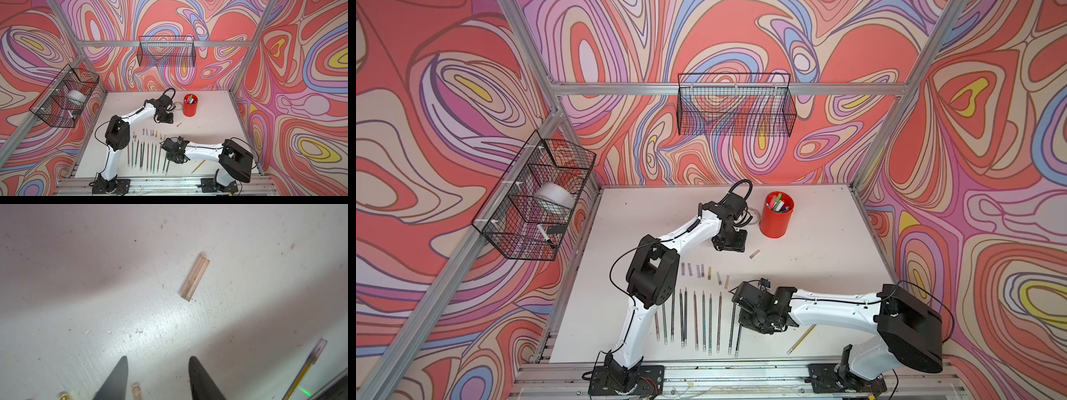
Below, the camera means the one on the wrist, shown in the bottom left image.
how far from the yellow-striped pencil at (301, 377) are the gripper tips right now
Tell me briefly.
347 millimetres, roughly.

